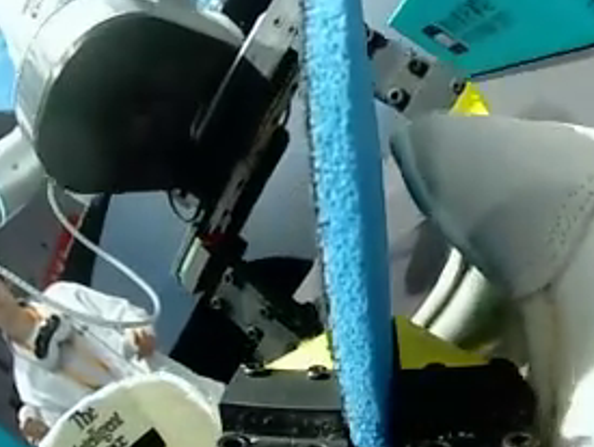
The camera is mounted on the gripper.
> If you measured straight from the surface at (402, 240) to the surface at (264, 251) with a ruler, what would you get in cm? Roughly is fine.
224 cm
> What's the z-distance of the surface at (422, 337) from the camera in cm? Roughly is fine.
10 cm
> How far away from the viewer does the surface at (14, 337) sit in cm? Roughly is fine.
128 cm
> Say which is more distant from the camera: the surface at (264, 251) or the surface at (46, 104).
The surface at (264, 251)
